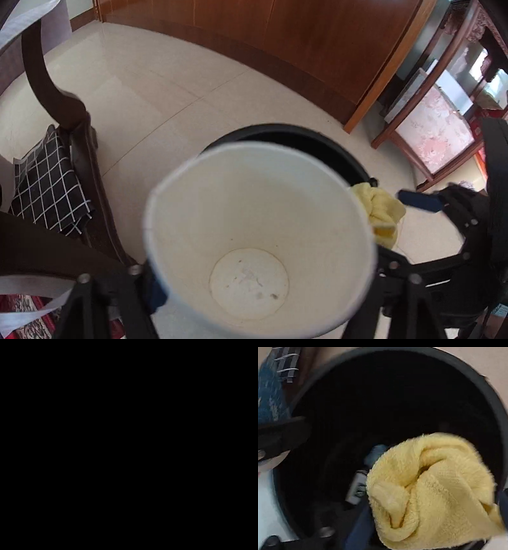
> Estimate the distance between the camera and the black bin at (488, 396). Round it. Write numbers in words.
Seventeen centimetres.
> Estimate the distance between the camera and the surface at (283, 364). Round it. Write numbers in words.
Forty-two centimetres.
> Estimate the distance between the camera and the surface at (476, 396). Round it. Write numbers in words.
Eighteen centimetres.
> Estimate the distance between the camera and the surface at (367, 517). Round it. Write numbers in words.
Ten centimetres.
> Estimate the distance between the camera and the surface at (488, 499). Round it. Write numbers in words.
Ten centimetres.
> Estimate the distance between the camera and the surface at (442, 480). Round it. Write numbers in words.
Ten centimetres.
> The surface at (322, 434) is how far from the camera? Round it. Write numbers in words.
Twenty-eight centimetres.
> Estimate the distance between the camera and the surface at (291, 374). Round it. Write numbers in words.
Forty-one centimetres.
